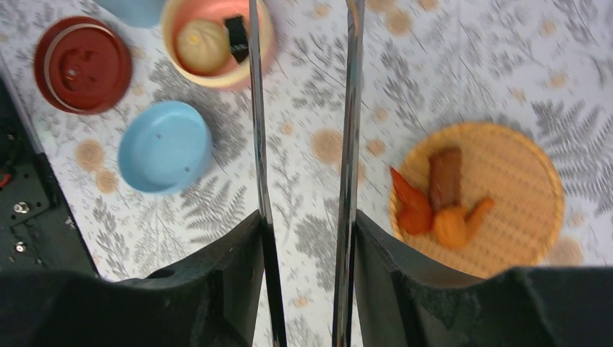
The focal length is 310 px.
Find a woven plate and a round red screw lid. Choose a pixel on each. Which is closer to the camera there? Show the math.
Woven plate: at (509, 173), depth ~ 33.4 cm
Round red screw lid: at (82, 56), depth ~ 38.4 cm
Depths: 33.4 < 38.4
Answer: woven plate
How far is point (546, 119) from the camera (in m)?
0.341
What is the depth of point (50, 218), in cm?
40.2
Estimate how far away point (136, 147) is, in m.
0.374
